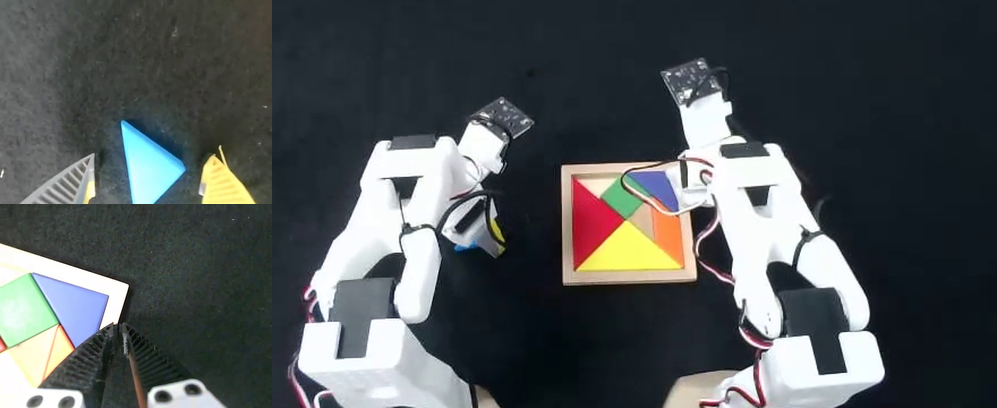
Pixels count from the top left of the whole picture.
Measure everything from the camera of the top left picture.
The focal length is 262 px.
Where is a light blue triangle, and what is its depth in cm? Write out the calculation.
Pixel: (149, 170)
Edges: (127, 170), (182, 162)
Size in pixels = sqrt((182 - 127)^2 + (170 - 162)^2) = 56 px
Real size: about 2.4 cm
Distance = focal length * real size / size in pixels = 262 * 2.4 / 56 = 11.2 cm
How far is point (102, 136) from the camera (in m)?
0.115
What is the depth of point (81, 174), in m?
0.108
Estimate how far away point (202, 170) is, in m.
0.118
